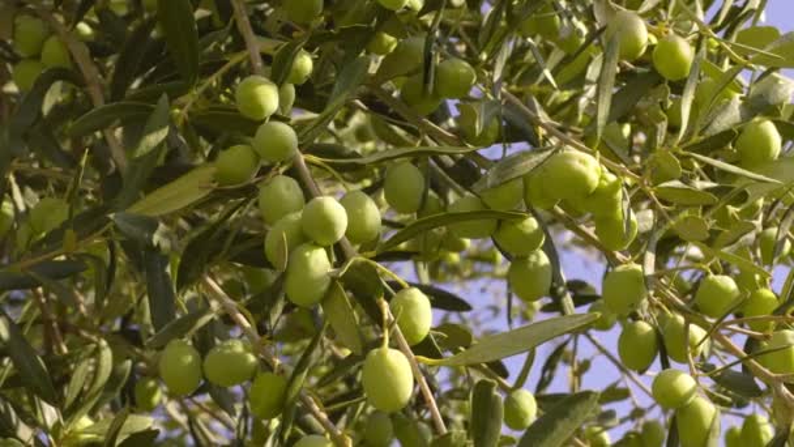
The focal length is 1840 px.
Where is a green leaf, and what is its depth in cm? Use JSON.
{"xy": [516, 340], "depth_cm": 60.7}
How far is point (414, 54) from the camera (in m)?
0.72
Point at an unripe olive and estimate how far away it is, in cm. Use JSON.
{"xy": [387, 379], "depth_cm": 58.6}
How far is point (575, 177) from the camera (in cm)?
62.8
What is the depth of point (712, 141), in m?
0.68
